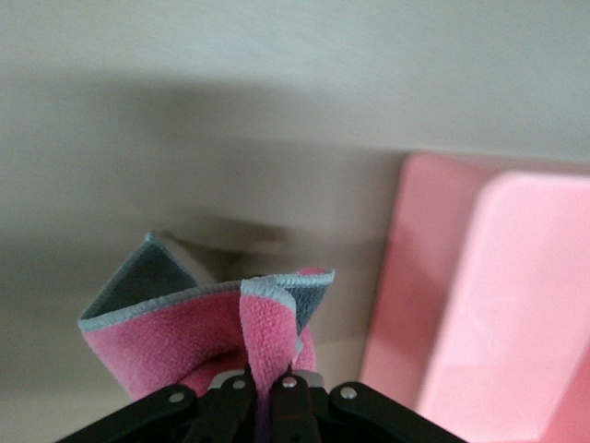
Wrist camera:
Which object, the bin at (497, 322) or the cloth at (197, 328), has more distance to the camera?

bin

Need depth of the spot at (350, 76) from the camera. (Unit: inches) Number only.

9

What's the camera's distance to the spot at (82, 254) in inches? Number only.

10

